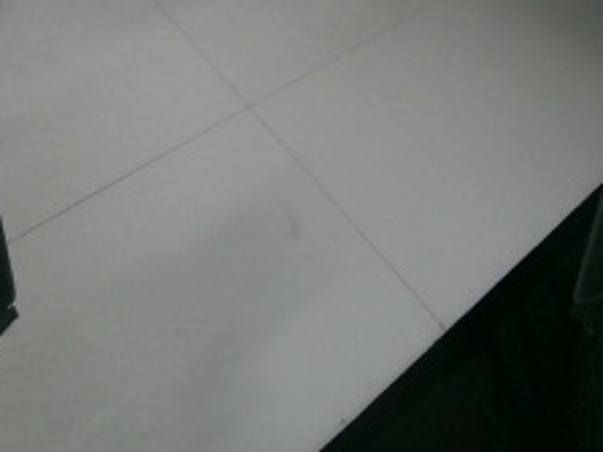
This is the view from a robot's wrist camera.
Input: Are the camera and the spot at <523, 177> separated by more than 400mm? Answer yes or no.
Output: No.
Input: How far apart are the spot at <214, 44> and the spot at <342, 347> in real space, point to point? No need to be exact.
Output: Roughly 127mm.
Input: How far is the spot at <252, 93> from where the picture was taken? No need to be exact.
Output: Roughly 226mm.
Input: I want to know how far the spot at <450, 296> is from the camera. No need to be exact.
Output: Roughly 211mm.
